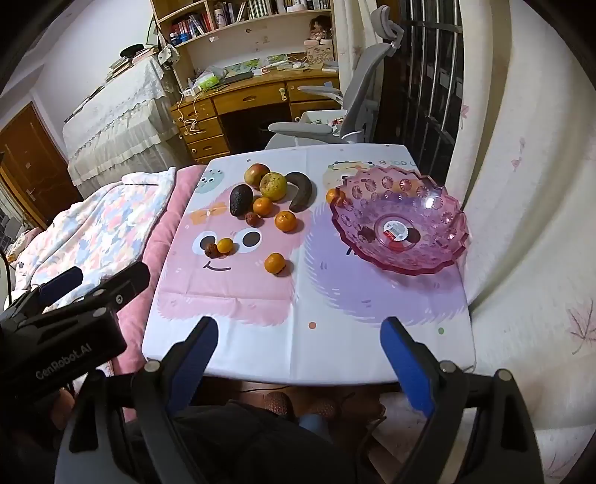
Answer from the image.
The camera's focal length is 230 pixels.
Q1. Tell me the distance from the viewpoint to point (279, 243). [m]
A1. I'd say 0.477 m.

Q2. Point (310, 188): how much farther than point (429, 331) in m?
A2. 0.195 m.

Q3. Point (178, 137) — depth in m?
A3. The camera is 1.434 m from point (178, 137).

